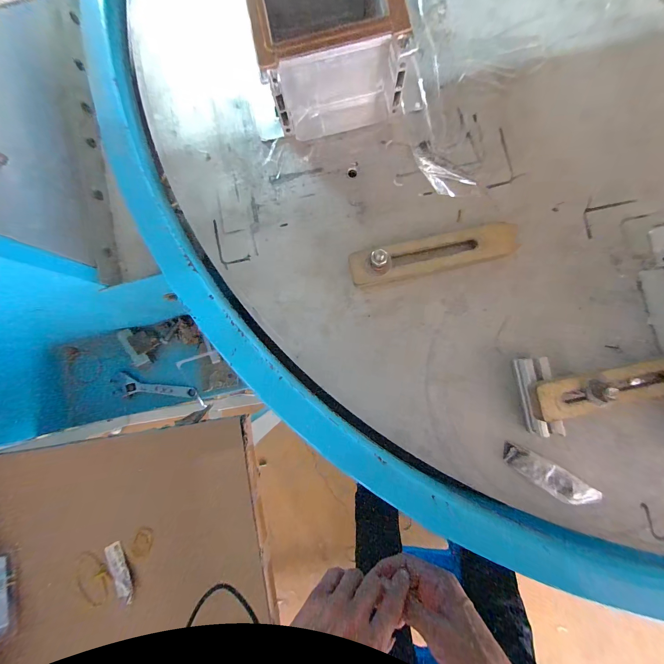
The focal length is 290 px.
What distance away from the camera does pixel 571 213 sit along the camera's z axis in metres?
0.263

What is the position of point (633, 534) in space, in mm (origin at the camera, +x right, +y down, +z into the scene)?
(251, 168, 242)

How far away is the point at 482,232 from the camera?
10.19 inches

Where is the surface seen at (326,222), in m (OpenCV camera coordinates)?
(-0.005, -0.103, 0.272)

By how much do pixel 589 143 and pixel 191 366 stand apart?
0.557m

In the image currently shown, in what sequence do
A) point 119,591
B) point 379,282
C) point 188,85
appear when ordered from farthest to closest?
point 119,591, point 188,85, point 379,282

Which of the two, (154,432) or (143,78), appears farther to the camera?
(154,432)

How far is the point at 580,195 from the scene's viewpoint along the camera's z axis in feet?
0.863

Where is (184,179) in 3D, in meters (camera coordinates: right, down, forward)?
(-0.146, -0.150, 0.286)

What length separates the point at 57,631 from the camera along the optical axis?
384mm

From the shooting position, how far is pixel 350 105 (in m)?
0.278

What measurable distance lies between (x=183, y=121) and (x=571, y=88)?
0.376 meters

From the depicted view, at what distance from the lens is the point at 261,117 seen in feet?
0.938

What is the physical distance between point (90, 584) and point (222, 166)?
1.854 ft

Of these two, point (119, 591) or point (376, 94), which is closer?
point (376, 94)

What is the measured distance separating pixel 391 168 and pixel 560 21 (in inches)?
8.32

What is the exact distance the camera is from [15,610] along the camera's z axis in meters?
0.398

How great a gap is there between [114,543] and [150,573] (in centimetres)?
6.6

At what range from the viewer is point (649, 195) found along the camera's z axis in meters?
0.259

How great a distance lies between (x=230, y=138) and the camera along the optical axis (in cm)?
28.7

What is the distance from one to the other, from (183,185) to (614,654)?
1928mm

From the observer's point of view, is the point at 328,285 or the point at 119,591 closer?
the point at 328,285

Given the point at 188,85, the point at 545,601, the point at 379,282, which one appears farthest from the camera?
the point at 545,601
